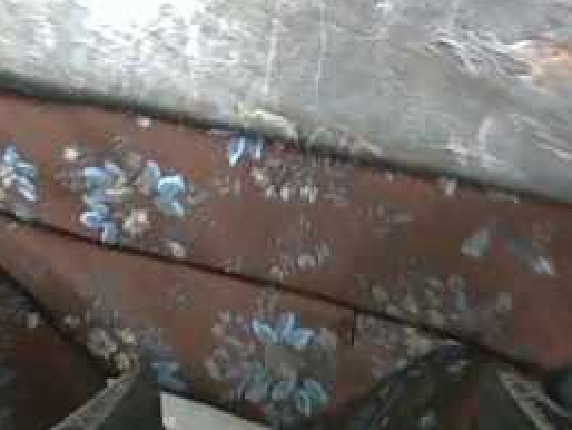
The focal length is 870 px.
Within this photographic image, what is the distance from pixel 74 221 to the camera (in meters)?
0.195

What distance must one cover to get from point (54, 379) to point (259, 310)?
4.8 cm

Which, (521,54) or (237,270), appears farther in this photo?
(237,270)

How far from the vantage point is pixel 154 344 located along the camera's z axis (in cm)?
19.8

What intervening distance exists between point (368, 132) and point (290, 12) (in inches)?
1.04

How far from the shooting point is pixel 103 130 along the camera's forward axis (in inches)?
7.28

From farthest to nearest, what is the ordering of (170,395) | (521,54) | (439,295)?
(170,395)
(439,295)
(521,54)

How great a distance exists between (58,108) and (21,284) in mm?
44

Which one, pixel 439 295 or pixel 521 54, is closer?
pixel 521 54

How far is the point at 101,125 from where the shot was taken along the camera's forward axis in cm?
18.5

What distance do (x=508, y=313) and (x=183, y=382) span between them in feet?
0.252

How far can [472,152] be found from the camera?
0.161 metres

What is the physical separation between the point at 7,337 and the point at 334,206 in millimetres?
79

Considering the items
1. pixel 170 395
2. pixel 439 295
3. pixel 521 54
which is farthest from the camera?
pixel 170 395

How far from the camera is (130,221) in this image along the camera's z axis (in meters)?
0.191

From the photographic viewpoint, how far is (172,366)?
0.199 metres

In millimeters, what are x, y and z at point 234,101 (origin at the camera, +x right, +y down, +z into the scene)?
(-10, -22, 174)

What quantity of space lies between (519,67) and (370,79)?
0.090ft

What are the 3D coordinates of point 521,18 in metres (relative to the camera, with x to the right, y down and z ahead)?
(0.040, -0.033, 0.147)

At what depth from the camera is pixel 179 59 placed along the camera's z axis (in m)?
0.175

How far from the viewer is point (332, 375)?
185mm

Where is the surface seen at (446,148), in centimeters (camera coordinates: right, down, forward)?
(3.0, -1.2, 16.2)

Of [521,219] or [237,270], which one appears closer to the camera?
[521,219]
